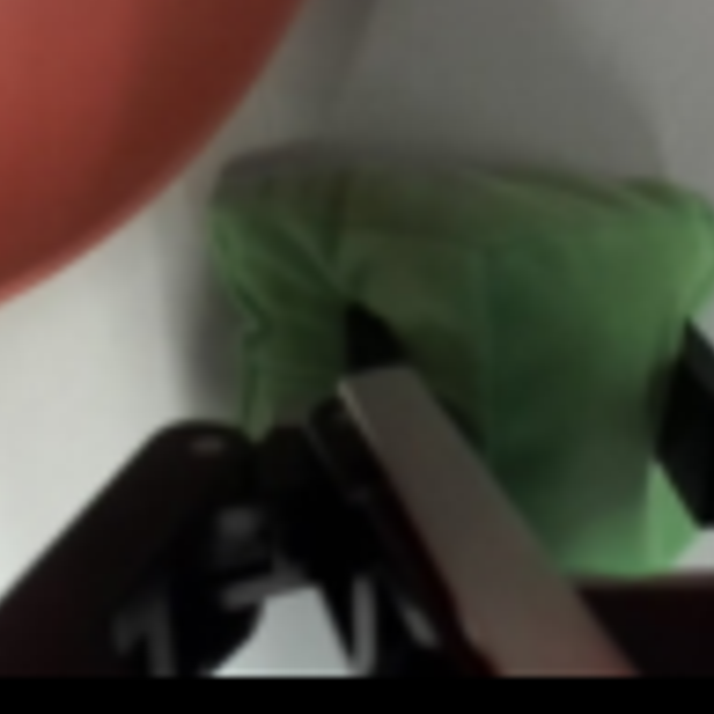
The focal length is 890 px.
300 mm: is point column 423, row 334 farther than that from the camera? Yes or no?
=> no
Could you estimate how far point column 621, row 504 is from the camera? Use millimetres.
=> Roughly 139 mm from the viewpoint.
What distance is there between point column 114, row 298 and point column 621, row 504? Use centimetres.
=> Roughly 9.9 cm.
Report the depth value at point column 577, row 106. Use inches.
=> Maybe 6.4 in.
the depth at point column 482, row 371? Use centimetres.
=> It's about 12.8 cm away.
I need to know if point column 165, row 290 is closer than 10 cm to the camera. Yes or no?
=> no
